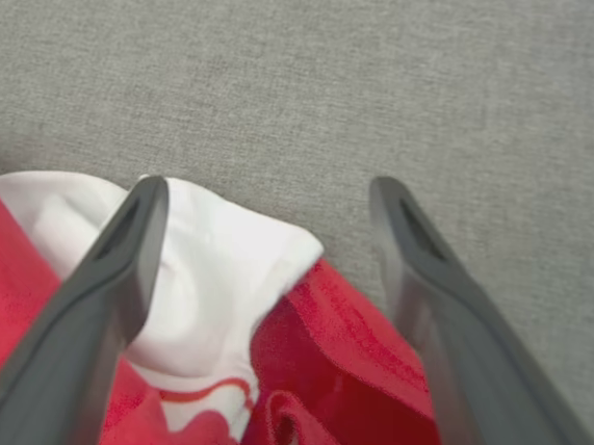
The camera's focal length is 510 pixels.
Query: So how far away from us is the counter at pixel x=536, y=2 in this picture (cm)? Roughly is fine. Digits only.
Result: 20
Query: So how far away from us is point x=264, y=218 in this picture (cm)? Roughly is fine. Digits only.
Result: 16
Query: So how far away from us is the white sleeve at pixel x=213, y=282 in this picture (cm)? Roughly is fine. Digits only.
Result: 16
Query: So how far away from us is point x=112, y=299 in this picture (cm)? Roughly is fine. Digits only.
Result: 8
Query: So how far away from us is point x=333, y=151 in this picture (cm)? Roughly is fine. Digits only.
Result: 19
Query: So how far away from us is point x=227, y=252 in this picture (cm)? Roughly is fine. Digits only.
Result: 16
Query: Which is farther from the spot the photo was taken from, point x=338, y=383 or point x=553, y=54?
Result: point x=553, y=54
